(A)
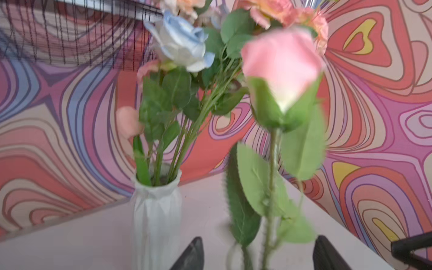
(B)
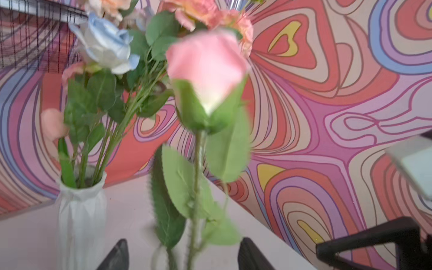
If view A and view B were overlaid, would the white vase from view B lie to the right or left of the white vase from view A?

left

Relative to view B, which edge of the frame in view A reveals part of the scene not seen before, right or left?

left

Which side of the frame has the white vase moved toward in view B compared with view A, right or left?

left

